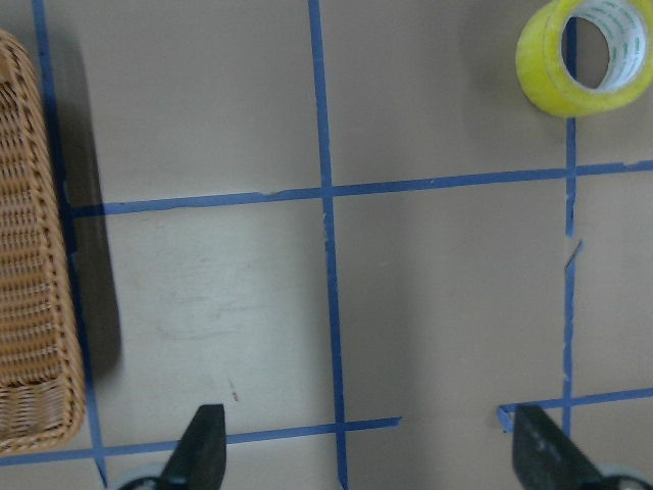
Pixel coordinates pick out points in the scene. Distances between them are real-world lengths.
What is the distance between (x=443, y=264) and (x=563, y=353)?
162mm

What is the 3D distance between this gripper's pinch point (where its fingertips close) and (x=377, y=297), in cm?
29.5

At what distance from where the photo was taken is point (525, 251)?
18.19 inches

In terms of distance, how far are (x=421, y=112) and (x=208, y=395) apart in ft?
1.091

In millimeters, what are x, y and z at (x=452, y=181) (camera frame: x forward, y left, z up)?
(444, -114, 59)

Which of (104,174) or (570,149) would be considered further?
(570,149)

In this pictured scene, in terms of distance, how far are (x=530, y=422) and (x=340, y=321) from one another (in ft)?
1.062

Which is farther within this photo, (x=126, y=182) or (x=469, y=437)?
(x=469, y=437)

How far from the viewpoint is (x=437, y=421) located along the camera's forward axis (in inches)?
18.91

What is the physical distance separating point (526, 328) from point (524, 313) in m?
0.015

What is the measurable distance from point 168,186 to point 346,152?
0.529ft

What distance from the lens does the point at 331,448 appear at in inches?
18.62

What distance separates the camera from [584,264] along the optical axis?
0.471 meters

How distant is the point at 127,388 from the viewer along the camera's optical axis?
1.448 ft

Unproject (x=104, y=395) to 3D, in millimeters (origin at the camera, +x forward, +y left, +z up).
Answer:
(440, 211, -141)

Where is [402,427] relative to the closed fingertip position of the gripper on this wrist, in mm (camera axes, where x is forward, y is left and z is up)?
(317, -61, -127)

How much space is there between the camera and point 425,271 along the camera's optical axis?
454 mm

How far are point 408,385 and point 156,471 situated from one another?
26.0cm

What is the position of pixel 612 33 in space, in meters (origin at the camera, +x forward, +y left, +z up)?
(0.428, -0.257, 0.192)

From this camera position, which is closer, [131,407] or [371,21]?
[371,21]

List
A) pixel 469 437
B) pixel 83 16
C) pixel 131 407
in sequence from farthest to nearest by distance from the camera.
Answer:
pixel 469 437, pixel 131 407, pixel 83 16

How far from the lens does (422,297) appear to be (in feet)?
1.504

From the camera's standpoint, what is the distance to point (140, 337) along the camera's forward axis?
1.429ft

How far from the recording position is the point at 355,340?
458mm

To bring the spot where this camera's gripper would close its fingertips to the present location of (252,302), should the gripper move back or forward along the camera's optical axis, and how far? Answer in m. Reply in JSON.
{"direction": "forward", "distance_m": 0.281}

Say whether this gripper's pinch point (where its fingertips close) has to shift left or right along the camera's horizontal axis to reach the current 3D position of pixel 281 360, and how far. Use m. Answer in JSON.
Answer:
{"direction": "left", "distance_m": 0.060}

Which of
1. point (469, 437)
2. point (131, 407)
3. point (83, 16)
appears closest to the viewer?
point (83, 16)
